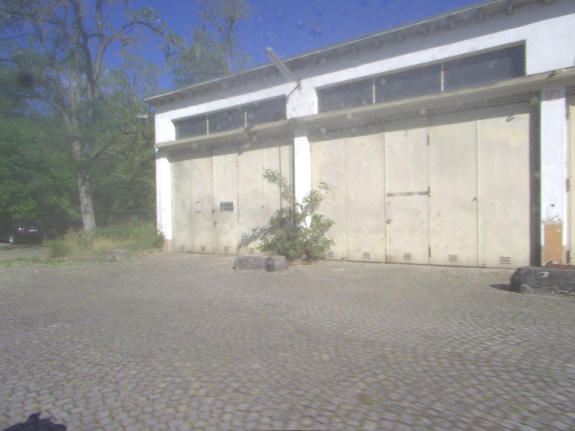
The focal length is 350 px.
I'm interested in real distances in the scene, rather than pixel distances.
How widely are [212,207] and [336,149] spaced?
4.90 meters

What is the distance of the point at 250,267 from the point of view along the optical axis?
845 centimetres

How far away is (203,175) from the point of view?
12.6 m

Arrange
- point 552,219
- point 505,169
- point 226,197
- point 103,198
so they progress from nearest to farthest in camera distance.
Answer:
point 552,219 → point 505,169 → point 226,197 → point 103,198

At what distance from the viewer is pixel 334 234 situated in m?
9.96

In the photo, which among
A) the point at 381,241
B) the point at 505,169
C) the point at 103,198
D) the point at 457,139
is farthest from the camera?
the point at 103,198

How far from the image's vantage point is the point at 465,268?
816 centimetres

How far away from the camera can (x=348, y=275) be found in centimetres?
791

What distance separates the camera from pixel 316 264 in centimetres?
943

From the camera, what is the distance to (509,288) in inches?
239

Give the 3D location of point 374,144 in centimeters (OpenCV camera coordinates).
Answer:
(230, -182, 935)

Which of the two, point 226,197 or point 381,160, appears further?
point 226,197

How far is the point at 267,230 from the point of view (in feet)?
36.5

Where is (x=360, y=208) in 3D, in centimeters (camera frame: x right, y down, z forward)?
(198, -19, 951)

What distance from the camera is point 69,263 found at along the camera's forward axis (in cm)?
1181

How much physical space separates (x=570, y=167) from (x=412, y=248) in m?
3.60

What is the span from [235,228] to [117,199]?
45716mm

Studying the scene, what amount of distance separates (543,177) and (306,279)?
17.7 ft

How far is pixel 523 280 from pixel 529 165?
3187mm

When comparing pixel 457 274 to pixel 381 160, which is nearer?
pixel 457 274

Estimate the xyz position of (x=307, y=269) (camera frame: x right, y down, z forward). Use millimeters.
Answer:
(493, 1306, 8793)

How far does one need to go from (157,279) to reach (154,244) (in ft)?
20.7

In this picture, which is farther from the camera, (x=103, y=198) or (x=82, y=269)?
(x=103, y=198)
